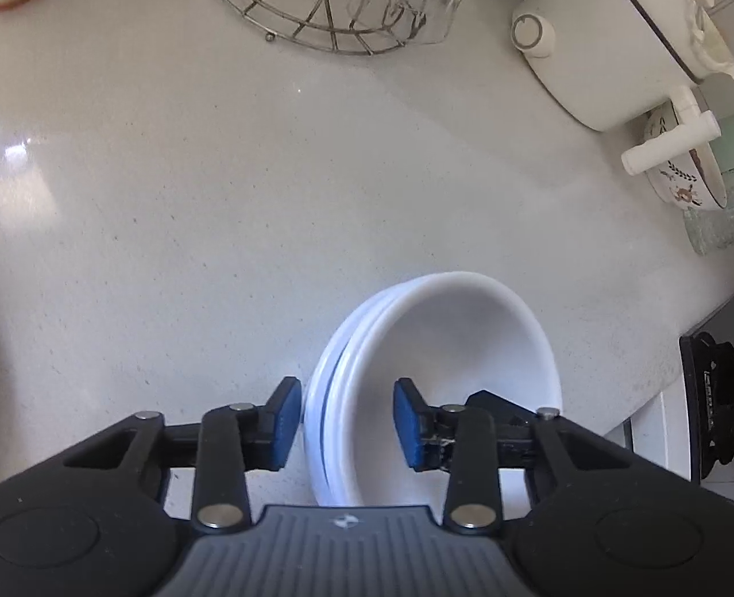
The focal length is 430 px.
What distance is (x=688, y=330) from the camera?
15.84 inches

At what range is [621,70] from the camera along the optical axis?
28.7cm

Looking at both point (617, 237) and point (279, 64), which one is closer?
point (279, 64)

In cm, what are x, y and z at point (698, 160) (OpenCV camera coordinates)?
(45.2, -18.1, 43.0)

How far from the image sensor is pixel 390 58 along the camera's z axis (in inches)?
10.37

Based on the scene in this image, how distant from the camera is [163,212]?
0.581 feet

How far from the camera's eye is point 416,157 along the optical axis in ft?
0.83

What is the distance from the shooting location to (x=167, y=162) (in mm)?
182

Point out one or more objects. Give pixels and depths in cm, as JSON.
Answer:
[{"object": "patterned bowl", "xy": [682, 180], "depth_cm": 37.1}, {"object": "white pot", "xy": [619, 25], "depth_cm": 25.4}]

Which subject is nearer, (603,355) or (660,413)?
(603,355)

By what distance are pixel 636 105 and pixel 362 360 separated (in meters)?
0.37

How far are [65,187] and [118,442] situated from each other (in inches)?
5.48

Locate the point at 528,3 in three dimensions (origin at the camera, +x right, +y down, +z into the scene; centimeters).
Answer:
(16.1, -28.6, 32.6)

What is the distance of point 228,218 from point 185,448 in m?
0.13

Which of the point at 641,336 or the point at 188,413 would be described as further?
the point at 641,336

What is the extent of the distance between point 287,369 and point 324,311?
0.03 meters

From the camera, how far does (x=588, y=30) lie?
0.914ft

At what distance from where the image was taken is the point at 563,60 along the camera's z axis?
0.32 m
